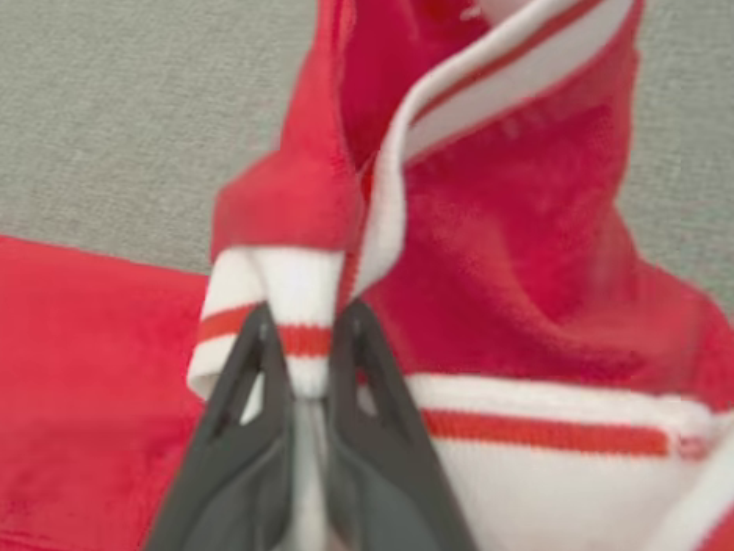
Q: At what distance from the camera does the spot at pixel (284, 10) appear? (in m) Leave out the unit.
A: 0.318
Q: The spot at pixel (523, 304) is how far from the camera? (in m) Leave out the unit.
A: 0.131
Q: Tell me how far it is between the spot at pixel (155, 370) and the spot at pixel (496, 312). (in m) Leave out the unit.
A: 0.145
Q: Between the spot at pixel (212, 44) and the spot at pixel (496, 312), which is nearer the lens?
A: spot at pixel (496, 312)
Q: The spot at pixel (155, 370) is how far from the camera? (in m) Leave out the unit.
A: 0.242
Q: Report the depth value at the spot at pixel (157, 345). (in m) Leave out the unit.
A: 0.246
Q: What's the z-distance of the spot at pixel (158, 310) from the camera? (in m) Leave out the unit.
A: 0.250
